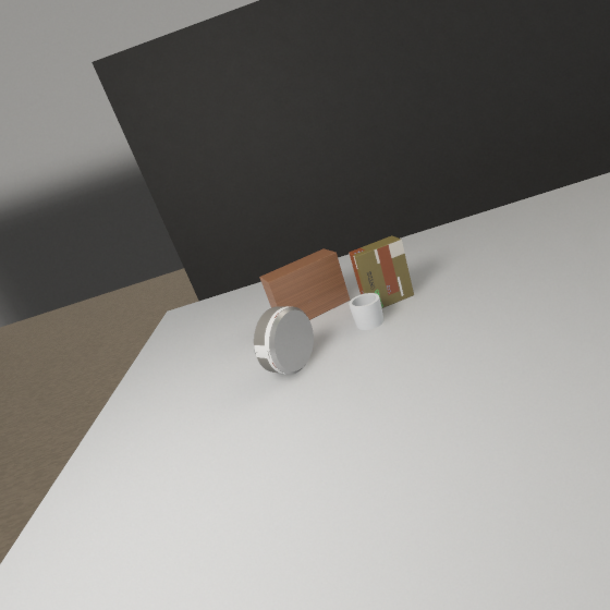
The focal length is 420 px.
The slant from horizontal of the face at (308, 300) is 90 deg.
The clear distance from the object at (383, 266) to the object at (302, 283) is 4.1 cm.
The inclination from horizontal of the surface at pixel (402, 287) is 90 deg.
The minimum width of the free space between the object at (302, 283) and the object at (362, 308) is 7.5 cm.
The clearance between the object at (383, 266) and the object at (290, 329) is 10.7 cm.
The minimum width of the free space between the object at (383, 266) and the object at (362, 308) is 0.9 cm.
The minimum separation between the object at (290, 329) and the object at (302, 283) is 7.5 cm.
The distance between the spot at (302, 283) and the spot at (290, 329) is 14.5 cm.
